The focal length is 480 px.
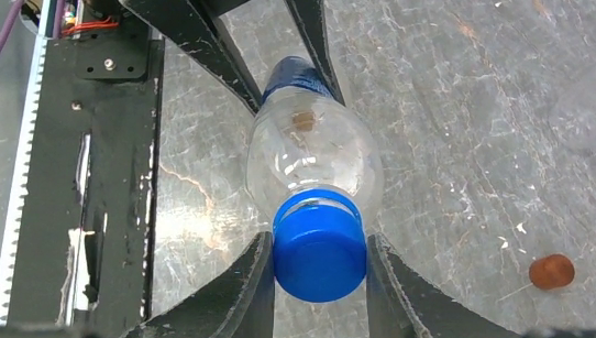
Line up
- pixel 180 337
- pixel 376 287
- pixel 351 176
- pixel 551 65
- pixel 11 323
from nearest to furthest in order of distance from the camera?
1. pixel 180 337
2. pixel 376 287
3. pixel 351 176
4. pixel 11 323
5. pixel 551 65

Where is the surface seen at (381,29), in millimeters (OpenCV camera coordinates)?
(93, -154, 528)

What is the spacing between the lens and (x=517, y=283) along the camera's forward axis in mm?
428

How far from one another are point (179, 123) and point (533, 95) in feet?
1.228

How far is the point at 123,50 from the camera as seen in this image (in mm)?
500

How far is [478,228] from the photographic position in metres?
0.447

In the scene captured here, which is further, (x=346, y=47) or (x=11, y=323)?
(x=346, y=47)

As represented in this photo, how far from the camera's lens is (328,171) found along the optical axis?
7.54 inches

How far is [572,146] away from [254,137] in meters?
0.402

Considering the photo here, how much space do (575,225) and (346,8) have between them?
0.333 meters

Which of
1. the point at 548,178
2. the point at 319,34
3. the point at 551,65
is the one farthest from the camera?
the point at 551,65

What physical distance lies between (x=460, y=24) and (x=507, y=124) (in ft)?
0.427

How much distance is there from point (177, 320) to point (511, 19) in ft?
1.852

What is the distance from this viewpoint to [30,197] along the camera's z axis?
17.73 inches

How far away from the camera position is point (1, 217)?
0.443 meters

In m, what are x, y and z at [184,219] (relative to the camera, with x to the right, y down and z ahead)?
(-0.105, 0.047, 0.448)

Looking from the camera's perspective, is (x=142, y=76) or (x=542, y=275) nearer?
(x=542, y=275)

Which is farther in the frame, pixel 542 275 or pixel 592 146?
pixel 592 146

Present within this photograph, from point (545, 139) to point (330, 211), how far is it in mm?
424

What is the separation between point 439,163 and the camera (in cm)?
47.1

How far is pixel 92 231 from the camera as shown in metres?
0.441

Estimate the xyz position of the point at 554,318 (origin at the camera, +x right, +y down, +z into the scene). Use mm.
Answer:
(237, 138, 417)

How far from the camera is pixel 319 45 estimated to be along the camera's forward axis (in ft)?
0.774
